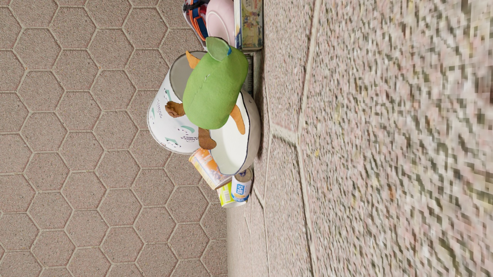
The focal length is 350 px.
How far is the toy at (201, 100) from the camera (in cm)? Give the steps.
Opposite edges: (207, 36), (207, 149)
Real size ≈ 23.3 cm
Size in pixels = 149 - 36 = 113 px
Distance from the camera = focal length * real size / size in pixels = 350 * 23.3 / 113 = 72.2 cm
